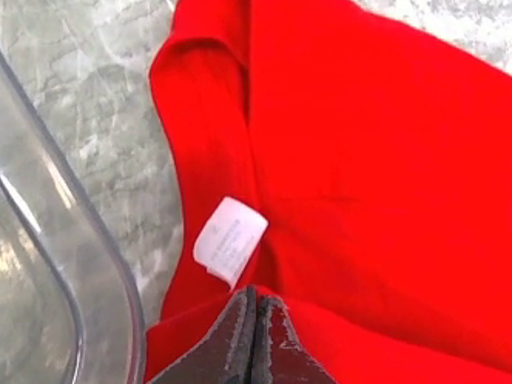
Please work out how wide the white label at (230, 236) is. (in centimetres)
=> Close to 2 centimetres.
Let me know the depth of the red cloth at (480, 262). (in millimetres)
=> The camera is 260 millimetres from the red cloth at (480, 262).
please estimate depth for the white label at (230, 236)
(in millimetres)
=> Its depth is about 207 millimetres.
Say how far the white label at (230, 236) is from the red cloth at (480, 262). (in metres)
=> Approximately 0.12 metres.
